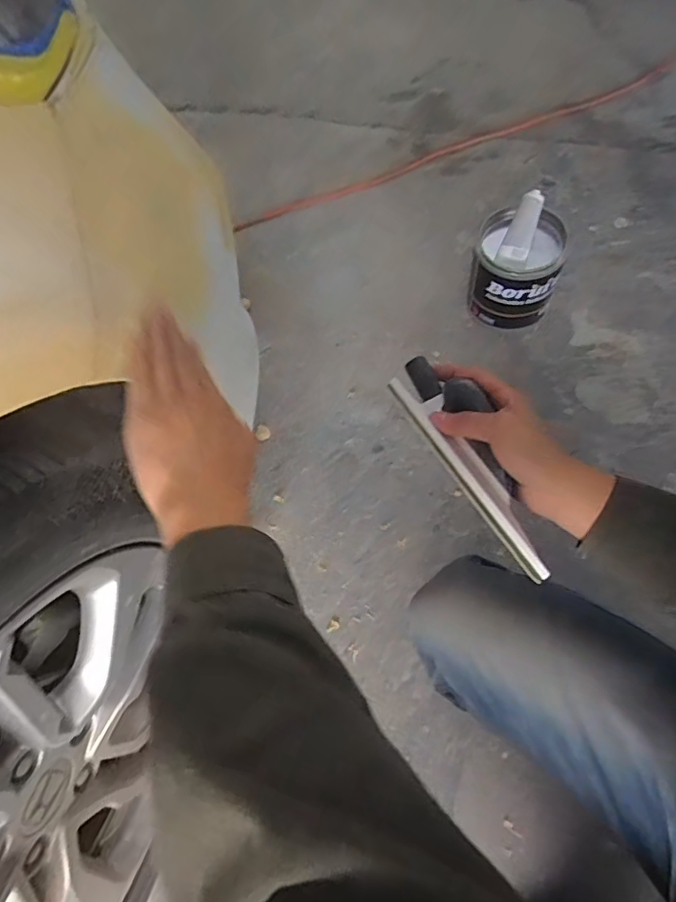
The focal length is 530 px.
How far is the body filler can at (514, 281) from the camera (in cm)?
92.1
